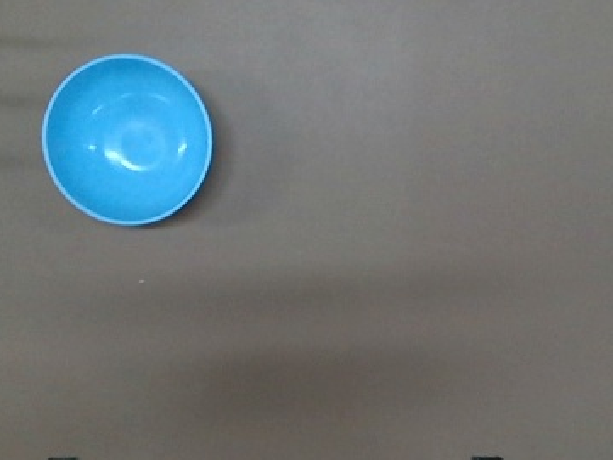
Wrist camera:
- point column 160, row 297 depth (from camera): 59.1 cm
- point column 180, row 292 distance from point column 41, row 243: 13.0 cm
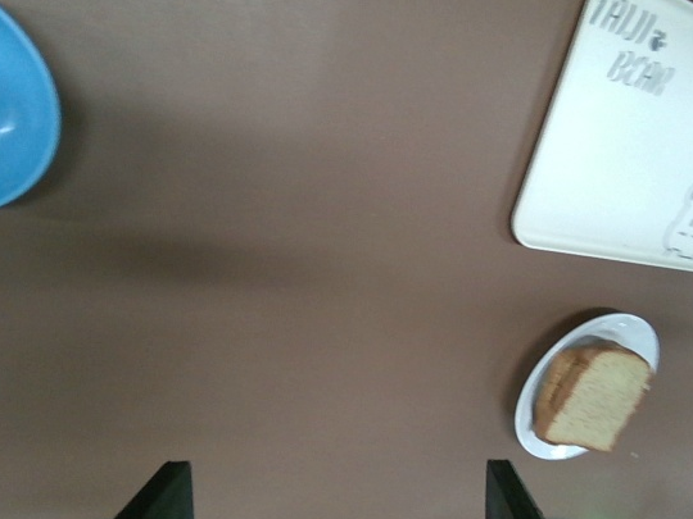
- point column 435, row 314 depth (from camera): 52.1 cm
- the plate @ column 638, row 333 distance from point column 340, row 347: 39.4 cm
